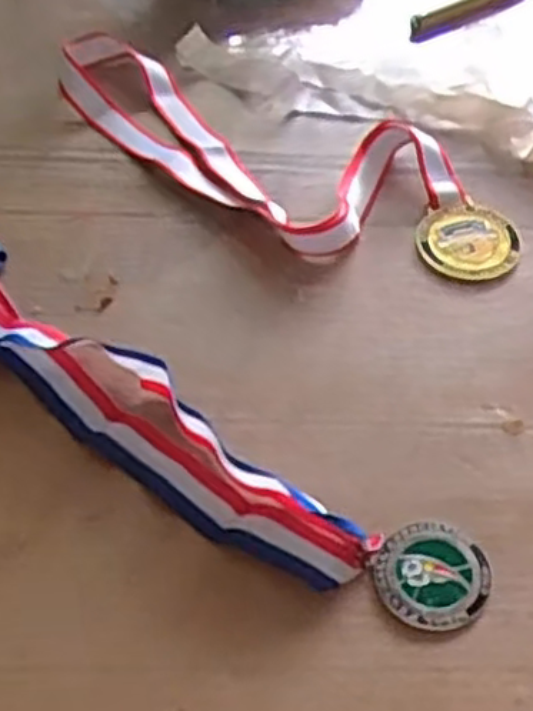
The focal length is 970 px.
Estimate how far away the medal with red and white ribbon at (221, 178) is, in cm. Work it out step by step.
Edge pixels: (63, 96), (516, 231)
True size ≈ 28.1 cm
Size in the image = √((516 − 63)² + (231 − 96)²) = 473 px
Depth = focal length × true size / size in the image = 970 × 28.1 / 473 = 57.6 cm
